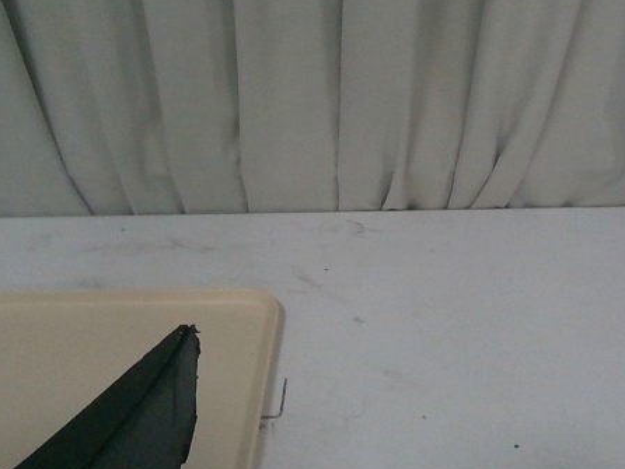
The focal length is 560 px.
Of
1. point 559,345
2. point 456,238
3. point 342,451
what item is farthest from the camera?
point 456,238

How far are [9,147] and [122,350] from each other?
0.263 m

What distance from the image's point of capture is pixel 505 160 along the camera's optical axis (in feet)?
1.867

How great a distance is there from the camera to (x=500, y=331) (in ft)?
1.544

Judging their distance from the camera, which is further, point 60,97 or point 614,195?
point 614,195

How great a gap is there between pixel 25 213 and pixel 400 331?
1.481ft

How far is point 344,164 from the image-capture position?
589mm

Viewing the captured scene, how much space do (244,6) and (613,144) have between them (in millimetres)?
396

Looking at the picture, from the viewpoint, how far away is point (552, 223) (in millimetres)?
604

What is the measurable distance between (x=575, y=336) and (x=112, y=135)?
468 millimetres

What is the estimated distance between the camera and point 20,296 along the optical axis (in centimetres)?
54.0

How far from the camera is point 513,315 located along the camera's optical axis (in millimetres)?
484

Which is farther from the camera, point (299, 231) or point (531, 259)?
point (299, 231)

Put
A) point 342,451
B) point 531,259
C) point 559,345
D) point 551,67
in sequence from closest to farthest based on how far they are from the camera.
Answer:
point 342,451 < point 559,345 < point 551,67 < point 531,259

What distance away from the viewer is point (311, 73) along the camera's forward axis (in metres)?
0.521

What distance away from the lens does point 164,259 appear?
0.585m

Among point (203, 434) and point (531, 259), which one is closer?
point (203, 434)

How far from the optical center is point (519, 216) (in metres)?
0.618

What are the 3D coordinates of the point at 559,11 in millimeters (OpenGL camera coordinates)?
(217, 196, -462)

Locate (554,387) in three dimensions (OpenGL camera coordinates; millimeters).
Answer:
(184, -116, -417)

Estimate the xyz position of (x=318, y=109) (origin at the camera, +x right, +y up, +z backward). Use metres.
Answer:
(0.007, 0.123, -0.546)

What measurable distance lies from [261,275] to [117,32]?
0.258 metres

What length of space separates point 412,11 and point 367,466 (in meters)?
0.366
